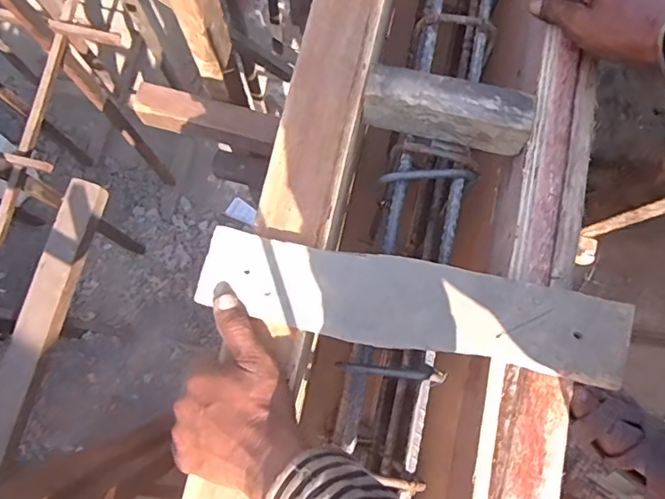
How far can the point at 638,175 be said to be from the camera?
85.5cm

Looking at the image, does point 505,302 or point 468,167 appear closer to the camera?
point 505,302

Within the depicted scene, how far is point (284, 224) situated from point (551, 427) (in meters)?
0.273

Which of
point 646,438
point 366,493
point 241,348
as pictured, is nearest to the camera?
point 366,493

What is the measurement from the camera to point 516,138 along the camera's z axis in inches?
18.11

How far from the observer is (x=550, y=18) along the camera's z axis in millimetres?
468

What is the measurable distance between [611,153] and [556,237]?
0.510 metres

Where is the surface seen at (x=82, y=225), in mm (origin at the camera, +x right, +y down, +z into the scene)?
(-848, -80, 1767)

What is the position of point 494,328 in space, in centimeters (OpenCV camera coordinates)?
(13.0, 6.3, 41.7)

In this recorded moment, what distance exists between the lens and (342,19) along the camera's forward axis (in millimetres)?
491

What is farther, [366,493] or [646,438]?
[646,438]

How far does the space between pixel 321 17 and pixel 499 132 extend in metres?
0.198

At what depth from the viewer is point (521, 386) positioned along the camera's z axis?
0.422m

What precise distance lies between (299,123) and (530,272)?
23.8cm

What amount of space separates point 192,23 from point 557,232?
543 mm

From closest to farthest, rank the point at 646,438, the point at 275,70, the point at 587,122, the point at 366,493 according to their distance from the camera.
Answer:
the point at 366,493 → the point at 587,122 → the point at 646,438 → the point at 275,70

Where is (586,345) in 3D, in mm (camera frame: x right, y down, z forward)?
(201, 76, 412)

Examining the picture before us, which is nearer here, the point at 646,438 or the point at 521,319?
the point at 521,319

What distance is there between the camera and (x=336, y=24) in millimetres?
489

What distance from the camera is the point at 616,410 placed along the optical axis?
583 mm

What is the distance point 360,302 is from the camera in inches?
16.61

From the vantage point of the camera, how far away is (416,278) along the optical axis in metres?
0.425

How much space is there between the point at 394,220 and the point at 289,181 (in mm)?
104
